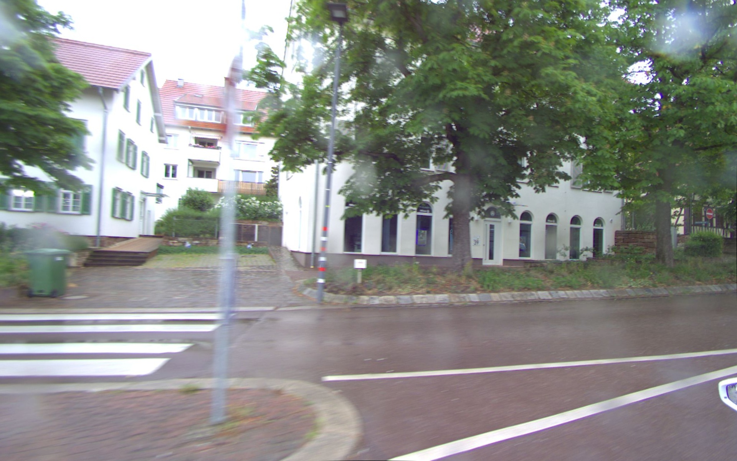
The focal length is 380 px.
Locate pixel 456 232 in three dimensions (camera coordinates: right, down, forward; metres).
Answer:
(2.60, -0.02, 11.46)

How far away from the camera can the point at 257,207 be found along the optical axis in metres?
22.4

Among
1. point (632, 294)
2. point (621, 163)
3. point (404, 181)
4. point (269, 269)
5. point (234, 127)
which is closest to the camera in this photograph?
point (234, 127)

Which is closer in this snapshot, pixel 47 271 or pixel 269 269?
pixel 47 271

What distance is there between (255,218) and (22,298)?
45.6ft

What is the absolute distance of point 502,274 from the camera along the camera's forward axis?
9980mm

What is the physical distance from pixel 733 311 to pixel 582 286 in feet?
10.1

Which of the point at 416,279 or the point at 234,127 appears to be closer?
the point at 234,127

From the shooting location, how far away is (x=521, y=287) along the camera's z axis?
9.61 meters

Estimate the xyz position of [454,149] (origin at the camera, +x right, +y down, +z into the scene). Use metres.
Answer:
(2.43, -2.35, 11.02)

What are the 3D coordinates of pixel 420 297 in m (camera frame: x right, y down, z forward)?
(1.14, 1.41, 8.72)

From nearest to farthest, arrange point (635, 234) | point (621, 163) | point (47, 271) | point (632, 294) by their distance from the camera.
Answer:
point (47, 271)
point (632, 294)
point (621, 163)
point (635, 234)

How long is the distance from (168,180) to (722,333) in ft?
120

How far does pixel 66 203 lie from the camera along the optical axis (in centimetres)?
1671

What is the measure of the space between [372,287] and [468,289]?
238 cm

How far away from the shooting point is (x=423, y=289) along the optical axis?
8.94m

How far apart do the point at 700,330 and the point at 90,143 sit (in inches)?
849

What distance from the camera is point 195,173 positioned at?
35335 millimetres

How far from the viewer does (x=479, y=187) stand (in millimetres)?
13218

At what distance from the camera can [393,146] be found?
11427mm

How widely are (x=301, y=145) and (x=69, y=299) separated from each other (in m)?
6.21

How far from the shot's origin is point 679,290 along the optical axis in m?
10.3

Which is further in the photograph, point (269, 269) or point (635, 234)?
point (635, 234)
